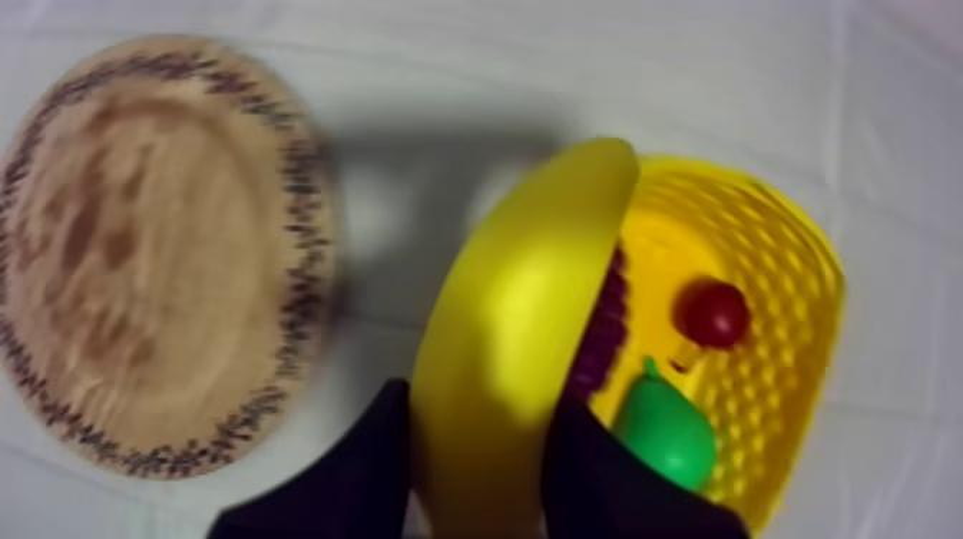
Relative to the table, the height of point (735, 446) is 5 cm.
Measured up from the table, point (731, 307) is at 4 cm.
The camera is 34 cm above the table.
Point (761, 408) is 6 cm above the table.
